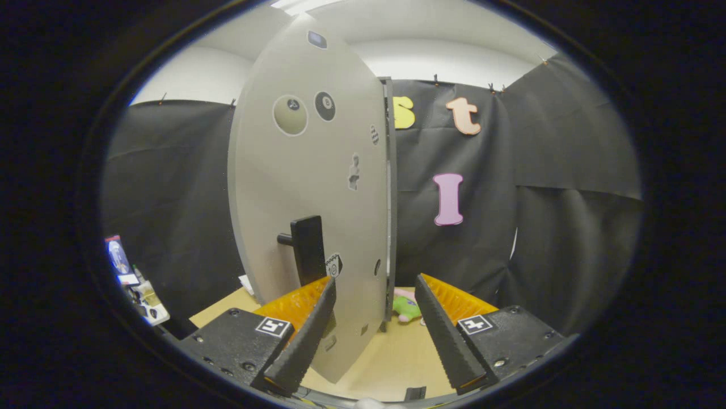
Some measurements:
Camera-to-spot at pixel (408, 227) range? 38.9 inches
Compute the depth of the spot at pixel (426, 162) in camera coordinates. 36.8 inches
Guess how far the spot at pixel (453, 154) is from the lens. 35.6 inches
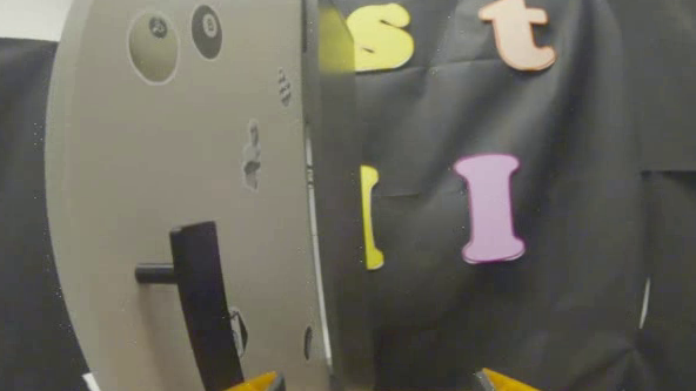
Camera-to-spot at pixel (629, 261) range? 32.5 inches
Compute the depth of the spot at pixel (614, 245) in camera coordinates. 33.3 inches
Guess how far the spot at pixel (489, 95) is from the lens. 37.2 inches
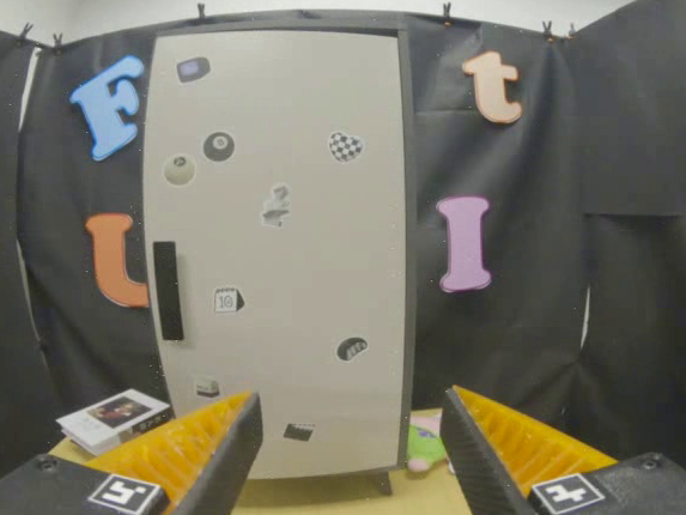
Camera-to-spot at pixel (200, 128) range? 18.8 inches
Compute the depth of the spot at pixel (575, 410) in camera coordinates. 43.3 inches
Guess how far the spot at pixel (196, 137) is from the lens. 18.9 inches
